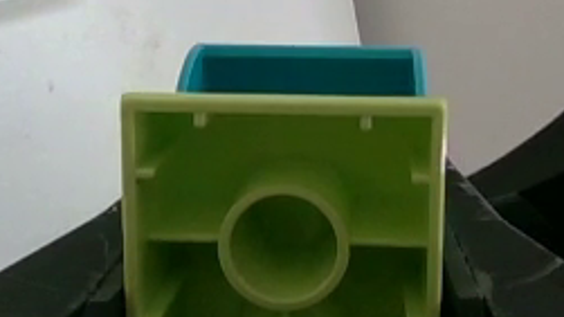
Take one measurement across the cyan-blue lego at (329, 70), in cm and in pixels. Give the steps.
Actual size ≈ 3.2 cm
Endpoints: (183, 70), (423, 70)
Size in pixels = 423 - 183 = 240 px
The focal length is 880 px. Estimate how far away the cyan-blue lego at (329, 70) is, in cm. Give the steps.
Depth = focal length · actual size / size in pixels = 880 · 3.2 / 240 = 11.7 cm
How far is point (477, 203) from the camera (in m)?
0.11
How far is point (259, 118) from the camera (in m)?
0.10
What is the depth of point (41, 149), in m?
0.37
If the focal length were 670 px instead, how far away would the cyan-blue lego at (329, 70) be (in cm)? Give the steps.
Depth = focal length · actual size / size in pixels = 670 · 3.2 / 240 = 8.9 cm
